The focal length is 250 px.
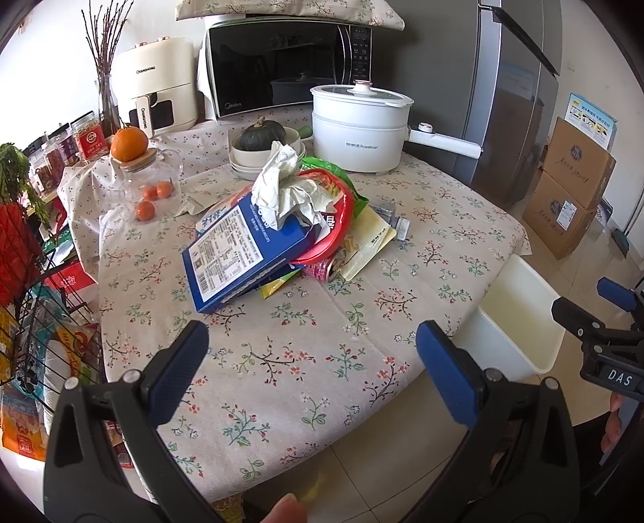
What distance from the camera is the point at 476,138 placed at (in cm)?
51.7

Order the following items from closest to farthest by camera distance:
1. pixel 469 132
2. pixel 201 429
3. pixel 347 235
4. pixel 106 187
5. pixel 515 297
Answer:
pixel 201 429, pixel 347 235, pixel 515 297, pixel 106 187, pixel 469 132

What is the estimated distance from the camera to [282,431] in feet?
0.613

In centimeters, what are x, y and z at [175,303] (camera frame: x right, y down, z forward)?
(-18.1, 6.7, 28.9)

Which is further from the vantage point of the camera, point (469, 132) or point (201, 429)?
point (469, 132)

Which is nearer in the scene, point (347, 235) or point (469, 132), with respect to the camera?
point (347, 235)

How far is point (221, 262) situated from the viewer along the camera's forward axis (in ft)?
0.871

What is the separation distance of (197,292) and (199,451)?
0.182m

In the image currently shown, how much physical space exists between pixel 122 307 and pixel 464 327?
0.566m

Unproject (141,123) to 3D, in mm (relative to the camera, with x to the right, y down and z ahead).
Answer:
(-413, -314, 432)

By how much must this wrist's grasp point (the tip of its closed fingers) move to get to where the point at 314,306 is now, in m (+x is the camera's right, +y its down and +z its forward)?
(0.004, 0.029, 0.162)

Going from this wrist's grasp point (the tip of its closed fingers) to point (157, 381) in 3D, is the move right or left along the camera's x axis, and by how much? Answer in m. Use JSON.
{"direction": "left", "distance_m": 0.051}

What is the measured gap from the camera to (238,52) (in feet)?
1.345

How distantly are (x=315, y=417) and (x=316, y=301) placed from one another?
0.140 m

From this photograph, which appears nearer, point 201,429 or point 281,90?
point 201,429

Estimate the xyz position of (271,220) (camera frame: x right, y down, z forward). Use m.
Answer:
(-0.038, -0.031, 0.228)

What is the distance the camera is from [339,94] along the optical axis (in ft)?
1.328

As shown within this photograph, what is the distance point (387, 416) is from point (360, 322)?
1.111 ft

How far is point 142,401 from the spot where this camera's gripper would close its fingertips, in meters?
0.094

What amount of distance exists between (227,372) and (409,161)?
62.2 centimetres

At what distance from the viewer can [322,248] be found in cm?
25.9

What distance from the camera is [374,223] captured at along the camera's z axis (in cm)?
32.3

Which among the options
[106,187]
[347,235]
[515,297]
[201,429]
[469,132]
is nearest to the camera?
[201,429]

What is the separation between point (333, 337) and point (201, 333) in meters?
0.188

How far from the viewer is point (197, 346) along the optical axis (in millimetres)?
94

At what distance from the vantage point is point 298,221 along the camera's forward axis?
0.244m

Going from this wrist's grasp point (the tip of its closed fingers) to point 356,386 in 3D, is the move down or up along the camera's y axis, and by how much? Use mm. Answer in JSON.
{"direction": "down", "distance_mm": 100}
